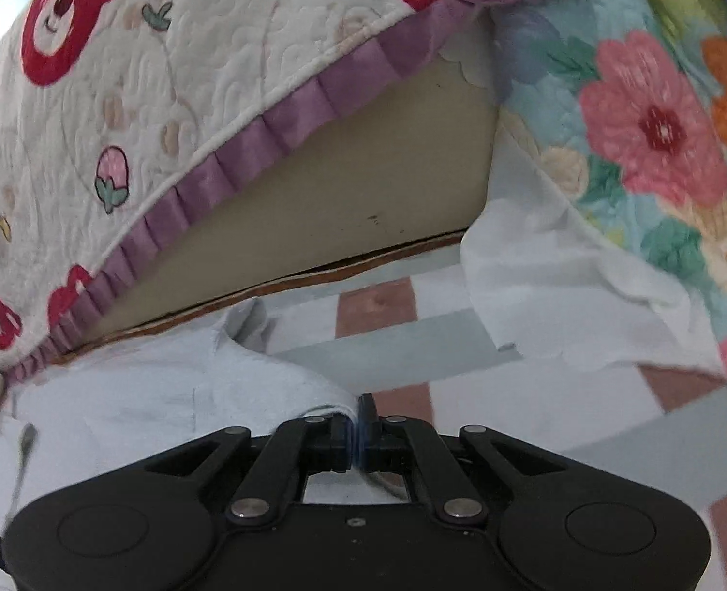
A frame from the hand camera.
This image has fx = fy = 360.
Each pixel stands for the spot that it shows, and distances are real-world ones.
The segment joining the spot at pixel (601,126) and the spot at pixel (348,311) has a length of 266 millimetres.
The 3D distance between the spot at pixel (275,252) and the spot at pixel (248,240) comes to 31 millimetres.
The spot at pixel (350,121) and the spot at pixel (52,424) sit about 506 millimetres from each other.
The spot at pixel (601,126) appears at a camera distance of 214 millimetres.
Seen from the camera, the spot at pixel (348,311) lies at a depth of 306 millimetres.
From the camera's viewpoint, the farther of the spot at pixel (350,121) and the spot at pixel (275,252) is the spot at pixel (275,252).
The estimated depth of the spot at pixel (406,113) from the camera is 280 millimetres.
The camera sees the spot at pixel (52,424) at a depth of 318 millimetres.
